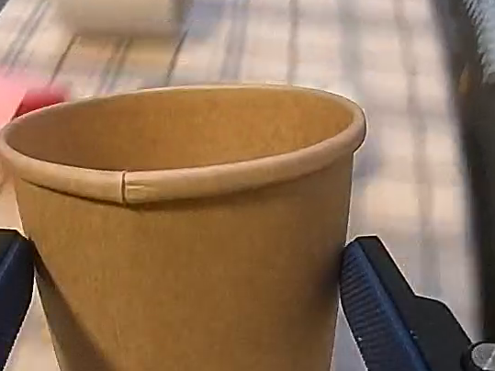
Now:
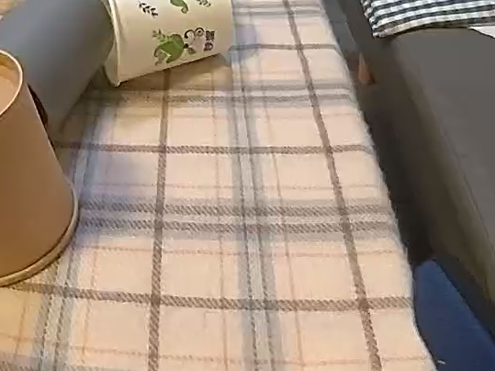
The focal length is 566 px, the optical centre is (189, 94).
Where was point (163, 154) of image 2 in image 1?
hidden
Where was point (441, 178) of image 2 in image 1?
out of view
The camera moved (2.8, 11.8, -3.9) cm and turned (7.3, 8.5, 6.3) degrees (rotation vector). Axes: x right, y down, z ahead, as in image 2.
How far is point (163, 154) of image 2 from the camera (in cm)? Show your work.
Match in image 1: hidden, so can't triangulate
Depth by eye ≈ 32.0 cm
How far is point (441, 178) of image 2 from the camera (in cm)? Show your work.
Match in image 1: out of view, so can't triangulate
Depth by eye ≈ 59.9 cm
